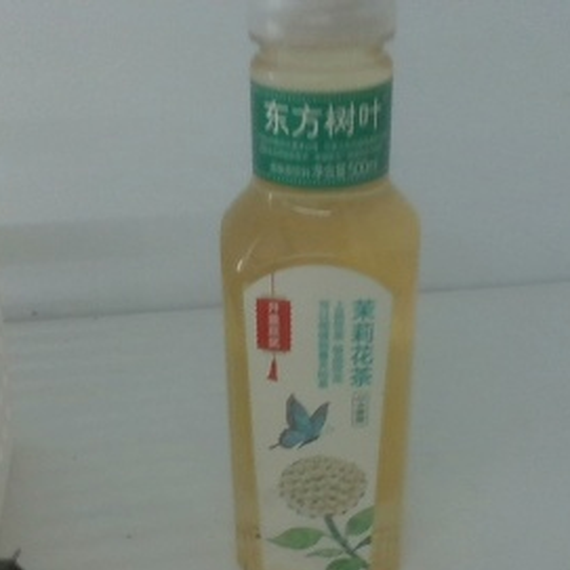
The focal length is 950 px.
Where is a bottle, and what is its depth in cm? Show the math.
Pixel: (320, 230)
Endpoints: (224, 294), (415, 294)
Apparent span = 415 - 224 = 191 px
Actual span ≈ 5.5 cm
Distance from the camera = focal length · actual span / apparent span = 950 · 5.5 / 191 = 27.4 cm
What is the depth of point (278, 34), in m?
0.239
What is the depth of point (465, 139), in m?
0.498
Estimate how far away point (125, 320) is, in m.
0.527
